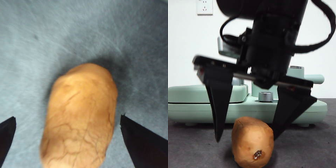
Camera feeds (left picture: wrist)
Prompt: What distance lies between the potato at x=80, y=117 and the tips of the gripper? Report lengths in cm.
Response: roughly 2.5 cm

